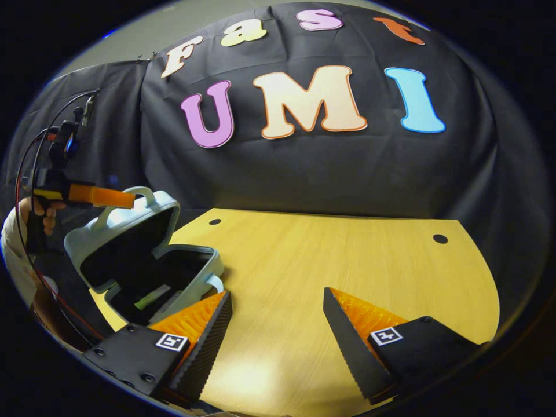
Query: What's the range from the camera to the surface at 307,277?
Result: 16.0 in
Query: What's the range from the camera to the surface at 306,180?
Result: 25.3 in
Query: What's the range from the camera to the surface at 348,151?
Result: 21.6 in
